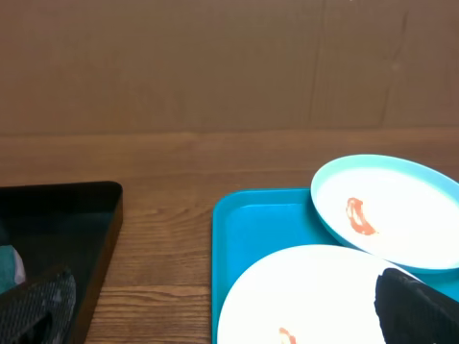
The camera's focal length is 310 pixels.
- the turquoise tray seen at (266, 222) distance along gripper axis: 24.0 centimetres
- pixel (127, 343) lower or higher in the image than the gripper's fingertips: lower
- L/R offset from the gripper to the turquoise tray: 4.9 centimetres to the right
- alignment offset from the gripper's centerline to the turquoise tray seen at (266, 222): 4.9 centimetres to the right and 14.8 centimetres down
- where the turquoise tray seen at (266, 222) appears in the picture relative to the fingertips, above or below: above
